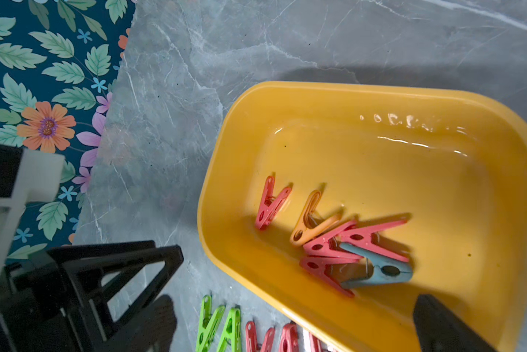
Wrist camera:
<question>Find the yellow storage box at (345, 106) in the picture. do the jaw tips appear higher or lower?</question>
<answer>The jaw tips are lower in the picture.</answer>
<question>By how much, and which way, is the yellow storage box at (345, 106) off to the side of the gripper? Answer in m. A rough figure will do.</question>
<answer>The side-to-side move that centers the gripper on the yellow storage box at (345, 106) is 0.05 m to the right.</answer>
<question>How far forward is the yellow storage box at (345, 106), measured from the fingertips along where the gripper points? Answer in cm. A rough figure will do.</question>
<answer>The approach depth from the fingertips to the yellow storage box at (345, 106) is about 15 cm.</answer>
